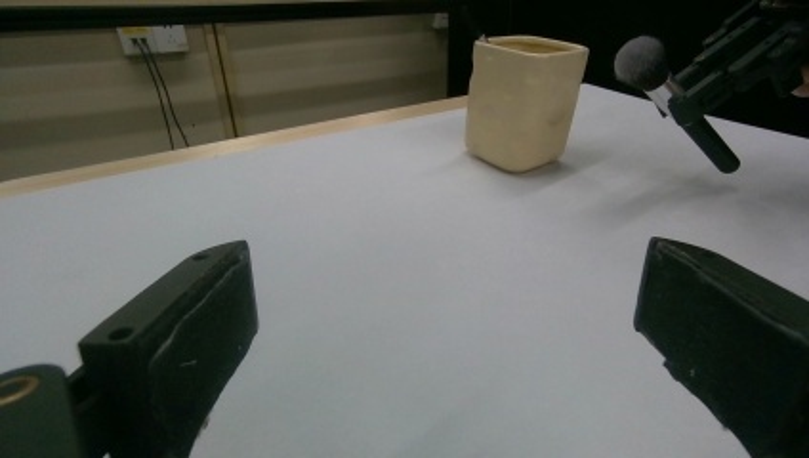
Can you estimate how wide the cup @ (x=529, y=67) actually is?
It's about 96 millimetres across.
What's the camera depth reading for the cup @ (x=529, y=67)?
I'd say 336 millimetres.
